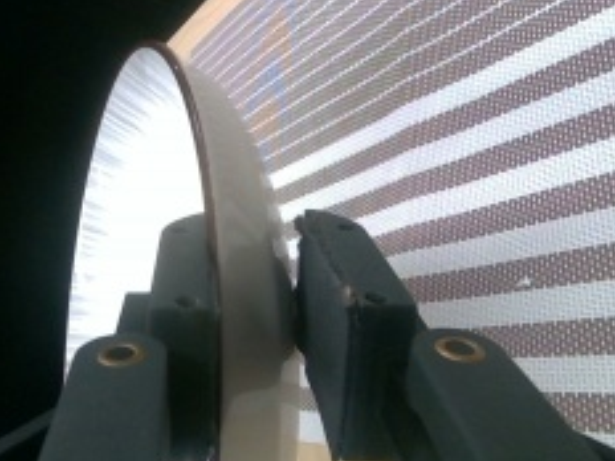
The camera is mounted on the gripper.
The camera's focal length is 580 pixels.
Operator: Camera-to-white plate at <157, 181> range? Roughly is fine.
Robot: 20 cm
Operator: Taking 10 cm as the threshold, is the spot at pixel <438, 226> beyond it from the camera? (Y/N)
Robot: Y
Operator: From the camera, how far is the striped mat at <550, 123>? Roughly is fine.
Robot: 22 cm
